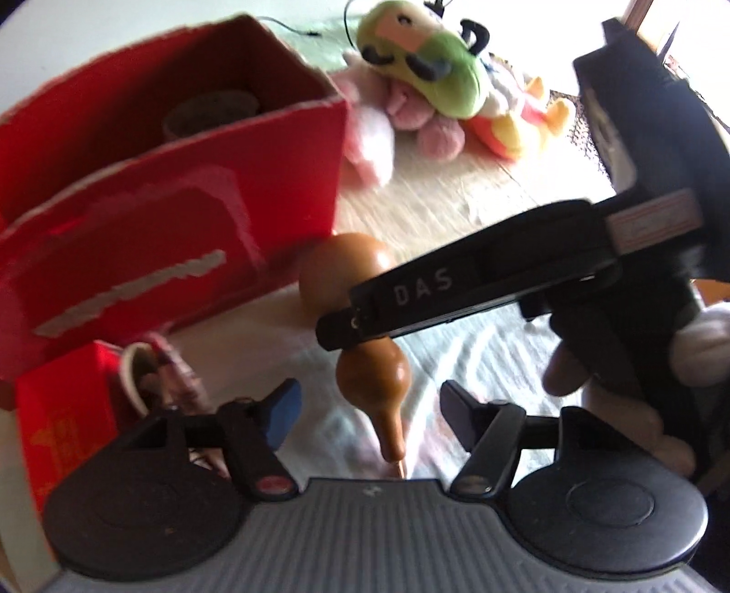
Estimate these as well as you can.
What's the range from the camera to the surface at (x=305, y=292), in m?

It's roughly 0.180 metres from the lens.

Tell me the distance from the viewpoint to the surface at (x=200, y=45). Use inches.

It's about 7.3 inches away.

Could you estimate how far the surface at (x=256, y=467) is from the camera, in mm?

It's 65 millimetres away.

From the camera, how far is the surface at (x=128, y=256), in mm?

119 millimetres.

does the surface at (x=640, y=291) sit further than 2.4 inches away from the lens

Yes.

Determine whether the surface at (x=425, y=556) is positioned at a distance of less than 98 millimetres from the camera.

Yes.

